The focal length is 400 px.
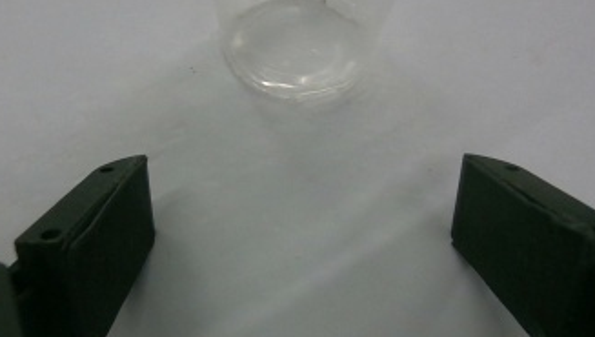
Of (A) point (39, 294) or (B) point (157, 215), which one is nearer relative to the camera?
(A) point (39, 294)

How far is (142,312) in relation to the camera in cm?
9.4

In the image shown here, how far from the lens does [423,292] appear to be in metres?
0.10

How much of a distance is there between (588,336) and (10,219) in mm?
128

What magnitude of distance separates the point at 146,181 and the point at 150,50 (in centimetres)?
6.5

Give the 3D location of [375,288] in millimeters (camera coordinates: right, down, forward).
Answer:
(19, 30, 101)

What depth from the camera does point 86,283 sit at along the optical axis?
63 mm

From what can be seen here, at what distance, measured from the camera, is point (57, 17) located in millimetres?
134

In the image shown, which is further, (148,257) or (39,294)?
(148,257)

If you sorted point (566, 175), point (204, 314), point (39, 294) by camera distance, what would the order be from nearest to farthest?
point (39, 294)
point (204, 314)
point (566, 175)

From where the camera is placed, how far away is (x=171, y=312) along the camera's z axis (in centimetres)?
9.4

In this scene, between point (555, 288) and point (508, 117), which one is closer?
point (555, 288)

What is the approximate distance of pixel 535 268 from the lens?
7.1 centimetres

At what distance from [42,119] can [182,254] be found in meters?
0.06

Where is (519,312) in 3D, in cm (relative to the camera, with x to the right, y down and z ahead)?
(4.0, 2.6, 7.6)

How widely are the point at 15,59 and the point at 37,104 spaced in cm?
2.2

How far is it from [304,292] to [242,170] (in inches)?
1.46

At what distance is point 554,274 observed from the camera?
68 millimetres

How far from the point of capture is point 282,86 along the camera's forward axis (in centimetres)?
12.7

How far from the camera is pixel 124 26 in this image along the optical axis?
0.440ft

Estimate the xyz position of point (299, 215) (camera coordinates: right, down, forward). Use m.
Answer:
(0.000, 0.013, 0.108)

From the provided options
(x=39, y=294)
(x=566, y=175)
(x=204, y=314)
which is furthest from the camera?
(x=566, y=175)

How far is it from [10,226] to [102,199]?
52 mm
